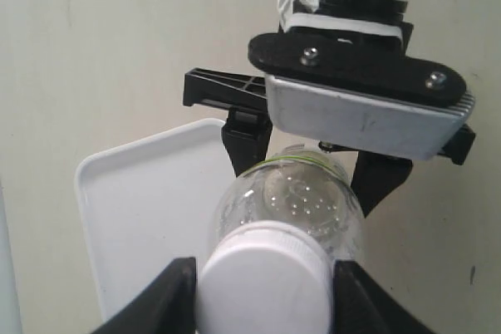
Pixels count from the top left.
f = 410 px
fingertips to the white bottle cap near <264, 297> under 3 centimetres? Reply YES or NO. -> YES
